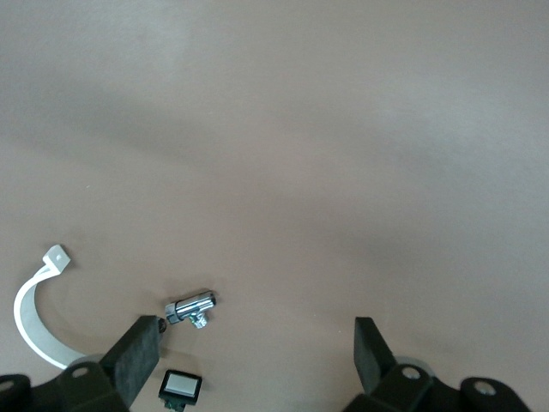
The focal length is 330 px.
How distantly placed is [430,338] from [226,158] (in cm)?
34.6

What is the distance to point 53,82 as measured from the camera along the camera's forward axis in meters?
0.312

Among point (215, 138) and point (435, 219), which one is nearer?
point (215, 138)

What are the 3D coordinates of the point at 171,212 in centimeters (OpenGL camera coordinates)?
(-11.6, -0.3, -36.2)

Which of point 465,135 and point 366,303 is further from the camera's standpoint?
point 366,303

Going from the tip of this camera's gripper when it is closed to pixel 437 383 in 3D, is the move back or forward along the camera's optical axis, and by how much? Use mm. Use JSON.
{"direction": "back", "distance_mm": 58}

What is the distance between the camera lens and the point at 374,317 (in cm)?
41.7

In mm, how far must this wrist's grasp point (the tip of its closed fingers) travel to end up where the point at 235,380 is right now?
344

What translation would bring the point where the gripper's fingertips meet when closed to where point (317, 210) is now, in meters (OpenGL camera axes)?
(0.054, 0.061, -0.198)

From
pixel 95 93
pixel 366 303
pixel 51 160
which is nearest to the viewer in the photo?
pixel 95 93

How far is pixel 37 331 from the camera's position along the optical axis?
0.411 metres

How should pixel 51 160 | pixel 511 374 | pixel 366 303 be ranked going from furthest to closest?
pixel 511 374 → pixel 366 303 → pixel 51 160

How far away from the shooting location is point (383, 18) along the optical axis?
293 mm

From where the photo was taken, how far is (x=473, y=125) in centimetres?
32.9

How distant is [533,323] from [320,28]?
44.1 cm

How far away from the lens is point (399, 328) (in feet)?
1.391

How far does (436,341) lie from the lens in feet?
1.418

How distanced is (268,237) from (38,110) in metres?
0.263

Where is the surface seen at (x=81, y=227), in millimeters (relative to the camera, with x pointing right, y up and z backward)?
(-218, -20, -369)

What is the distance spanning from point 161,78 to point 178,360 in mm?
353

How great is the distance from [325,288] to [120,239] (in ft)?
0.803

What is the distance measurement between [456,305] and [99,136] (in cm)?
45.4

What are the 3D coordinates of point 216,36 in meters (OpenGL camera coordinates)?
(-0.055, 0.156, -0.298)

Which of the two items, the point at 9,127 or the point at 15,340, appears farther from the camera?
the point at 15,340

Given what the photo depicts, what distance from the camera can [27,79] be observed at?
311 millimetres

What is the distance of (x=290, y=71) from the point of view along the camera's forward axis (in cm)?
30.9

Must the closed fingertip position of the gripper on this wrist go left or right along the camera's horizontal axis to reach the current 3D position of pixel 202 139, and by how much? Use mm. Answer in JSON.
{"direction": "left", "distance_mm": 65}
